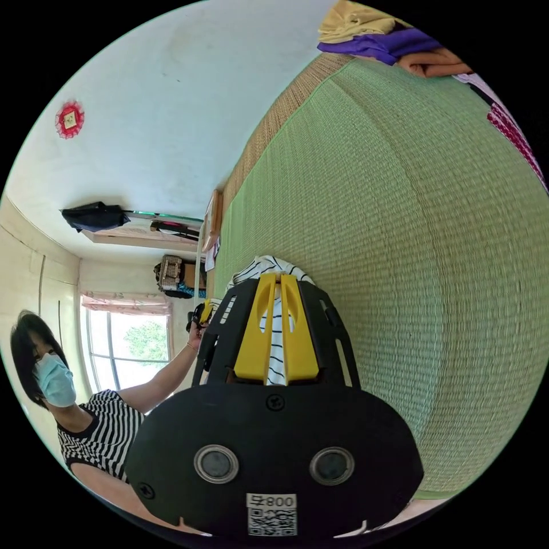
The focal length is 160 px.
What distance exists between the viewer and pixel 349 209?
20.3 centimetres

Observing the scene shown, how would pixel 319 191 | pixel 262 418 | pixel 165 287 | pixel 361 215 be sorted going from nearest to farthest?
pixel 262 418 < pixel 361 215 < pixel 319 191 < pixel 165 287

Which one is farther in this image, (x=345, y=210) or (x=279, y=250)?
(x=279, y=250)

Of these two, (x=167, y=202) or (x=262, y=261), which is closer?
(x=262, y=261)

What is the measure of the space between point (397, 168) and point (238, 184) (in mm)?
775

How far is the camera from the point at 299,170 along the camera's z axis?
0.31 m

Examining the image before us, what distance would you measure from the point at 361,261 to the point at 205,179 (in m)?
1.21

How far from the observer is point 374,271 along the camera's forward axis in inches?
6.68

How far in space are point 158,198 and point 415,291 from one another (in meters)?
1.65

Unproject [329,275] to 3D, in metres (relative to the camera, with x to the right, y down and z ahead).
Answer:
(0.078, -0.004, 0.231)

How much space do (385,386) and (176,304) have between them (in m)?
3.91

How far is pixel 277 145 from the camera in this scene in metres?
0.41

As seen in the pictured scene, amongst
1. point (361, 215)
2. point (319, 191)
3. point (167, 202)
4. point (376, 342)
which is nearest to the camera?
point (376, 342)

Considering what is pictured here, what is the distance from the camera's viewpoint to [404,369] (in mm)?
120

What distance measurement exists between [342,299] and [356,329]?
0.04 meters

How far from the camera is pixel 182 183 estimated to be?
95.7cm

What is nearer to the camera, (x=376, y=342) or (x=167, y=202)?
(x=376, y=342)

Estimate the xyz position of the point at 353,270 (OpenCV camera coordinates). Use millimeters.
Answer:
(100, -10, 197)

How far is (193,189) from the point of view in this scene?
104.6 cm

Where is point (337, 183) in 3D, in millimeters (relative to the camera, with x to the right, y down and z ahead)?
(97, -151, 221)

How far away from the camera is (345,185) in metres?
0.21

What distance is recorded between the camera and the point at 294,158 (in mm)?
328

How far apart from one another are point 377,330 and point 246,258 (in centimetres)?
46.7
